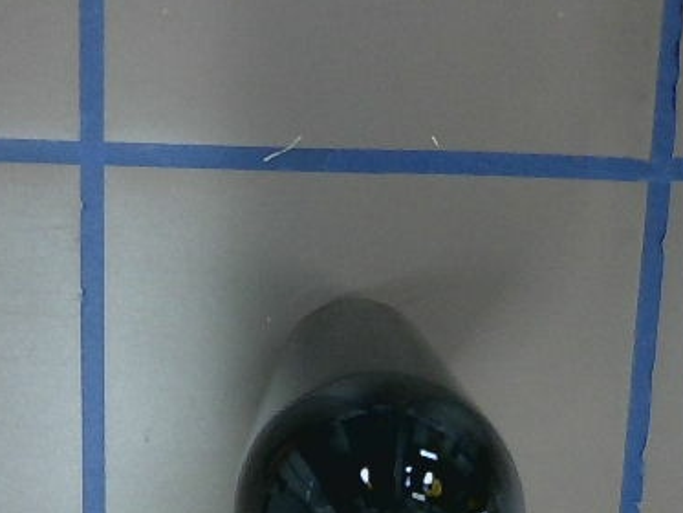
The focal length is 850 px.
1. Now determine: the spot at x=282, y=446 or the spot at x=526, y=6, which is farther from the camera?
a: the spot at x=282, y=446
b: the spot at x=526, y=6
b
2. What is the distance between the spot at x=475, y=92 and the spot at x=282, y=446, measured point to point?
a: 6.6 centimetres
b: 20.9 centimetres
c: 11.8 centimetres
b
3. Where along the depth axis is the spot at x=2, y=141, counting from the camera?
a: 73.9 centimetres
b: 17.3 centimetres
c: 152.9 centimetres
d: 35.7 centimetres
d
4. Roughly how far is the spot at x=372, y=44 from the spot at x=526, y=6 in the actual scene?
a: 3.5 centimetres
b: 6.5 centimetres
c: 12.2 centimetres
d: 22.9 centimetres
b
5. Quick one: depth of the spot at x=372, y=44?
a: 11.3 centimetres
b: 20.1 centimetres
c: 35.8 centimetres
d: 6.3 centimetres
c
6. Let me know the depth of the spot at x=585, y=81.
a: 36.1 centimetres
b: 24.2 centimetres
a
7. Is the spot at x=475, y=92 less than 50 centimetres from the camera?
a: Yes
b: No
a
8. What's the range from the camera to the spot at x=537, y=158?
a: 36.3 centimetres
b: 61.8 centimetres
a
